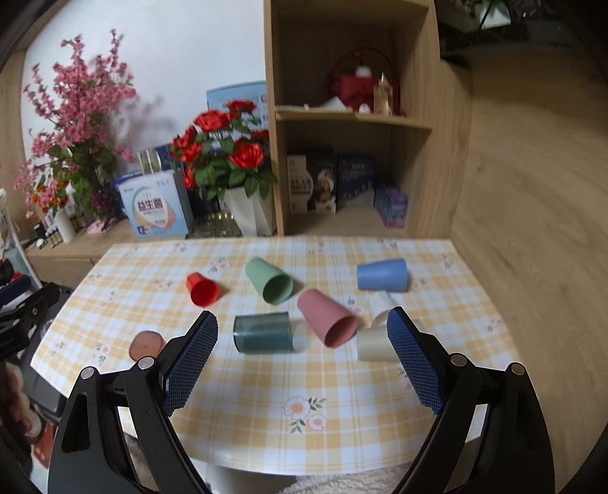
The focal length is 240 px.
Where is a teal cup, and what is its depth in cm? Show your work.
Location: (275, 285)
Endpoints: (252, 259), (286, 299)
Size in the image = √((286 - 252)² + (299 - 259)²) = 52 px
Actual size ≈ 11.6 cm
Depth = focal length × actual size / size in the image = 240 × 11.6 / 52 = 53.5 cm
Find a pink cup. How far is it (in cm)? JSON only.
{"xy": [332, 323], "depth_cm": 35.1}
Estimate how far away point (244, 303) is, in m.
0.484
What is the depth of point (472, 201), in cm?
51.6
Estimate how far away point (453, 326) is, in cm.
39.4
